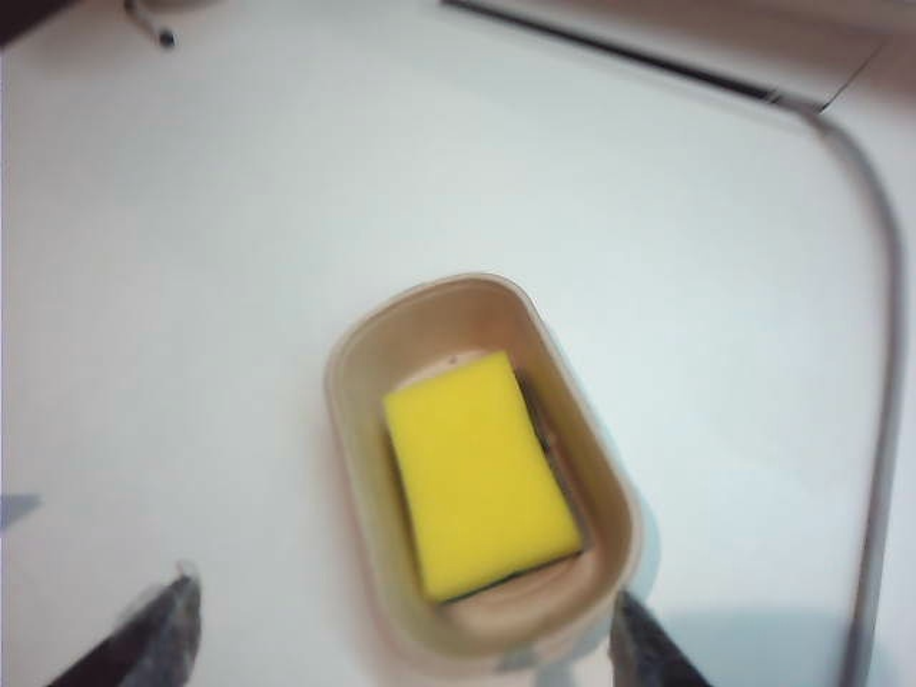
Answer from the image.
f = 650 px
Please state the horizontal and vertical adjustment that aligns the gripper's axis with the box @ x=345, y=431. 5.3 cm to the left and 11.9 cm down
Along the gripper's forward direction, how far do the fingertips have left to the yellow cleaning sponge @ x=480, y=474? 15.9 cm
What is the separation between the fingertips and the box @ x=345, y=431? 22.3 cm
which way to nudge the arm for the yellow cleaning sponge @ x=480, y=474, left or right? right
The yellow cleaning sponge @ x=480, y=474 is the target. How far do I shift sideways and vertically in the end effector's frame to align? 1.2 cm to the right and 12.5 cm down
